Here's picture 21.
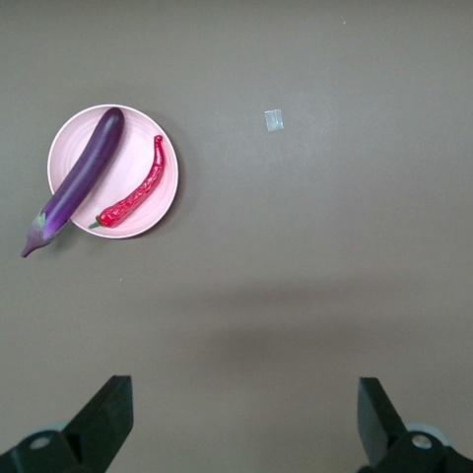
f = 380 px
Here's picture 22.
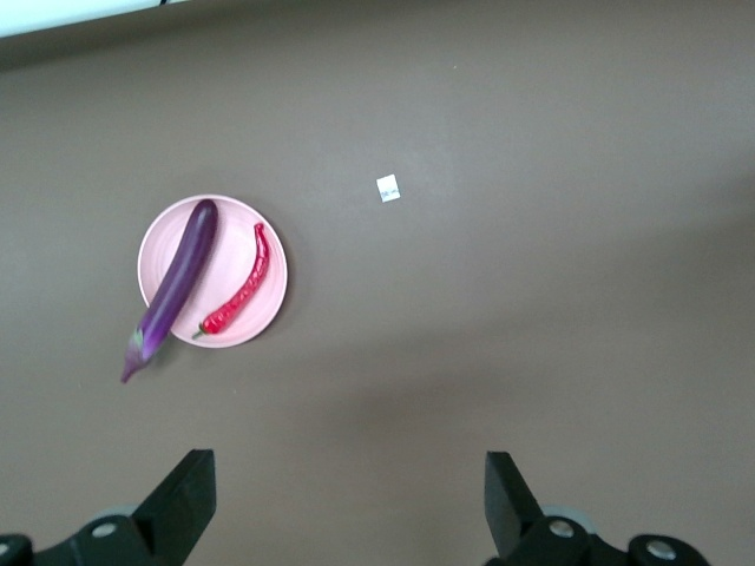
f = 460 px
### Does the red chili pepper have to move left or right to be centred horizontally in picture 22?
right

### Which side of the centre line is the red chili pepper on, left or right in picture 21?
left

